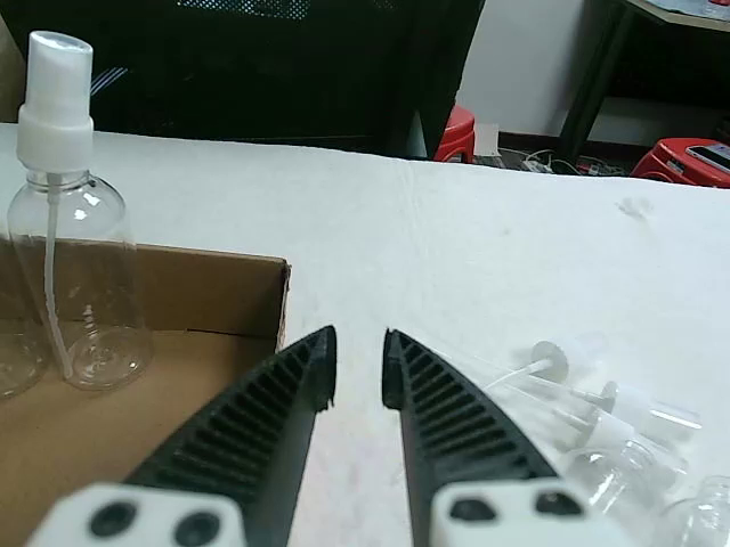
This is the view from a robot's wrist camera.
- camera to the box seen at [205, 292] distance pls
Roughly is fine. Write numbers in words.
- twenty-nine centimetres
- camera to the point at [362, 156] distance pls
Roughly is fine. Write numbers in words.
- fifty centimetres
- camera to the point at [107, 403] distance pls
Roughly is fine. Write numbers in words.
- twenty-seven centimetres
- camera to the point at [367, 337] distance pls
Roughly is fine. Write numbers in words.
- thirty-two centimetres
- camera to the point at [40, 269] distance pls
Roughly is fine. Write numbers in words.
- twenty-two centimetres
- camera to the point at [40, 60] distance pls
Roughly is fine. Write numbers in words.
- eighteen centimetres
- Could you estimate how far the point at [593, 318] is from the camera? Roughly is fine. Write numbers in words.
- thirty-five centimetres
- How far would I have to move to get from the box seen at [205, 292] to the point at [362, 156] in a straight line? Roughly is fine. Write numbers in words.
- twenty-six centimetres
